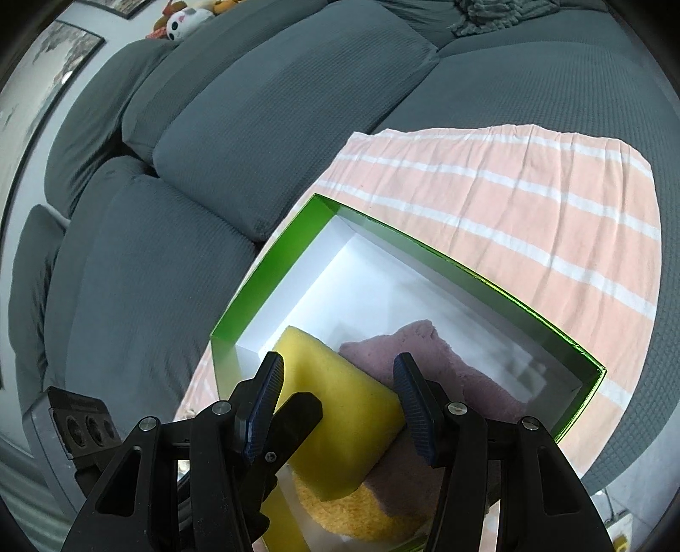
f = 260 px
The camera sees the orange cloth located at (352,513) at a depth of 4.8 inches.
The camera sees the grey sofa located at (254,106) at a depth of 14.5 inches.
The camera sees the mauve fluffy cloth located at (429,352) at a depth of 5.2 inches.
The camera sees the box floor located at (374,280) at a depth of 9.7 inches.
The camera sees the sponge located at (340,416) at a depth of 4.5 inches.
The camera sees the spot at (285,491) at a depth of 6.1 inches.
